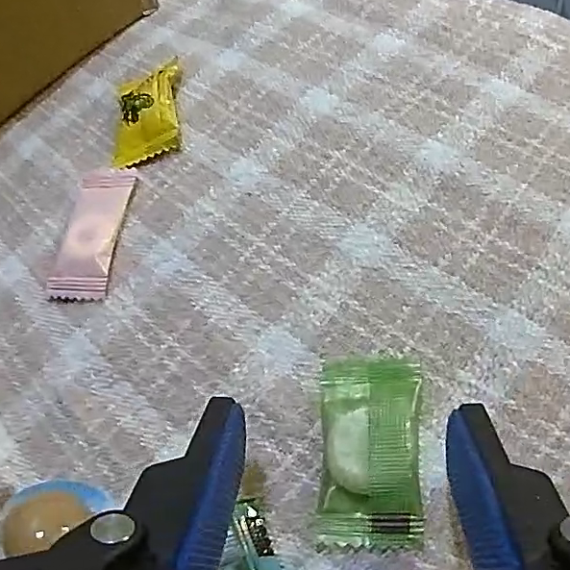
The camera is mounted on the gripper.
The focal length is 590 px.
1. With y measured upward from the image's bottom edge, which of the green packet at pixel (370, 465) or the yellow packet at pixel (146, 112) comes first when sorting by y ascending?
The green packet
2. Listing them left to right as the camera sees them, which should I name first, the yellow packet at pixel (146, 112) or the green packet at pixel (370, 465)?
The yellow packet
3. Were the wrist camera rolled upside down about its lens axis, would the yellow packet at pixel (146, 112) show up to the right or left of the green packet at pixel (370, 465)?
Right
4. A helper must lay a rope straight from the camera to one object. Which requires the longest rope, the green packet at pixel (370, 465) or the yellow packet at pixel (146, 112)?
The yellow packet
